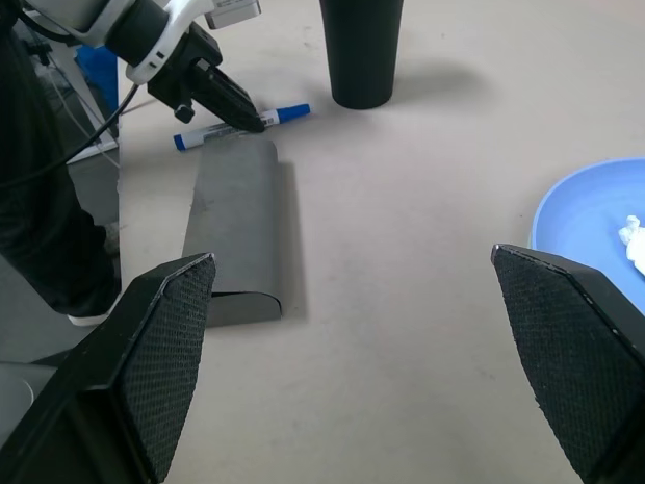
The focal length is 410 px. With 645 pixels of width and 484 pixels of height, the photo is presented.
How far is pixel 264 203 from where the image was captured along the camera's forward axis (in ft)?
0.912

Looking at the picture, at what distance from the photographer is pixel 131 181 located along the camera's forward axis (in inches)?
13.71

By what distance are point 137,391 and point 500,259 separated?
82 mm

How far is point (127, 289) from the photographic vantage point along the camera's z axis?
0.074 m

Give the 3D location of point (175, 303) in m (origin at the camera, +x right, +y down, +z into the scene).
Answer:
(-0.027, 0.011, 0.076)

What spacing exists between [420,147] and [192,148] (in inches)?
7.93

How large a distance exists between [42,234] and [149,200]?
638 millimetres

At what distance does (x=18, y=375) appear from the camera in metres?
0.373

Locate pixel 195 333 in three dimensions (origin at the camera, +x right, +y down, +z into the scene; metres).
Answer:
(-0.027, 0.019, 0.087)

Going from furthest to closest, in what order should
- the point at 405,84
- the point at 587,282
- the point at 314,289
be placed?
the point at 405,84 > the point at 314,289 > the point at 587,282

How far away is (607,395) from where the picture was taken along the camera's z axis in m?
0.063

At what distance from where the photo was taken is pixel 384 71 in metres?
0.371

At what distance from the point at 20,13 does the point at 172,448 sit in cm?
34.3

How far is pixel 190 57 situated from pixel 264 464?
0.298m

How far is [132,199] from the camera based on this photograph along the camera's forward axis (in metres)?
0.334

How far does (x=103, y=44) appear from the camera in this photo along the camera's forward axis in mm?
302

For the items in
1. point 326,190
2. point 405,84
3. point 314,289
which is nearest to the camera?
point 314,289

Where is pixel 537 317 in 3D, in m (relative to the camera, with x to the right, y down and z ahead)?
(0.043, 0.015, 0.082)

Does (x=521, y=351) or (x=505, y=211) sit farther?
(x=505, y=211)

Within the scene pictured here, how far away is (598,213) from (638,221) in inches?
0.80

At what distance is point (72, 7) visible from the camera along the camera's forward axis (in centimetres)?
27.1

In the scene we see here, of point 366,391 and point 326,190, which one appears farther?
point 326,190
